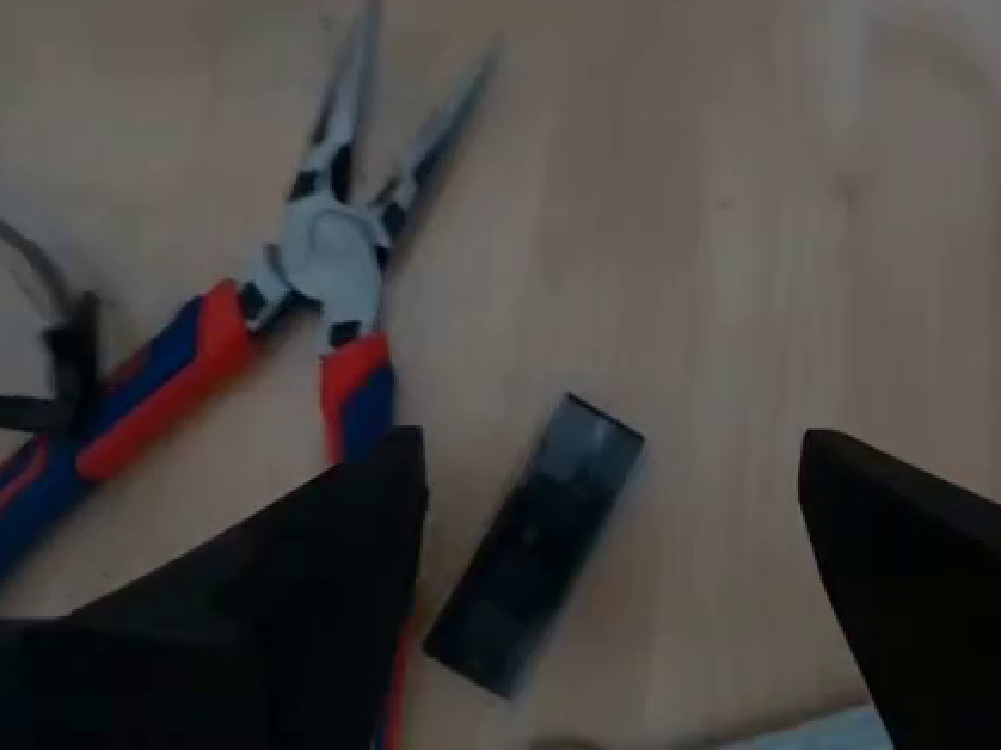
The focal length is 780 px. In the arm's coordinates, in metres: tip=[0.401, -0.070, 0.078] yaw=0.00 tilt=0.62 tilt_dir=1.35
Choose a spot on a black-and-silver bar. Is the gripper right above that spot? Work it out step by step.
Black-and-silver bar: pixel (536, 541)
Going straight down, the gripper lands at: (535, 481)
Error right in the picture ≈ 0.001 m
Error up in the picture ≈ -0.013 m
Picture right, in the arm's axes = (cos(yaw), sin(yaw)) = (cos(0.00), sin(0.00)) = (1.000, 0.000)
Picture up, in the arm's axes = (-sin(yaw), cos(yaw)) = (0.000, 1.000)
Move = error right × picture right + error up × picture up = 0.001 × (1.000, 0.000) + (-0.013) × (0.000, 1.000) = (0.001, -0.013) m
New position = tip + move = (0.401, -0.070) + (0.001, -0.013) = (0.402, -0.083) m
Length of the move = √(0.001² + (-0.013)²) = 0.013 m
Lined up (within 0.02 m)? 0.013 < 0.02, so yes
